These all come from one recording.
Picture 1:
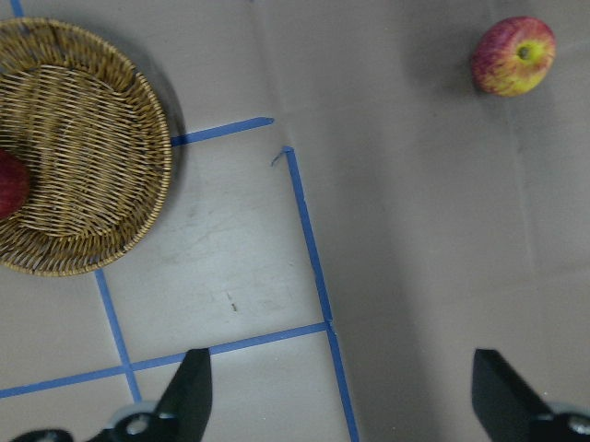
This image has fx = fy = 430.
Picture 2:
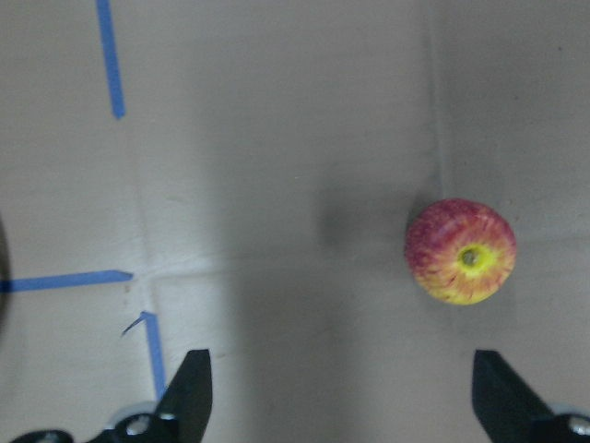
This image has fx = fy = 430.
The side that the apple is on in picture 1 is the right.
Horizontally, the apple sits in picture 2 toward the right.
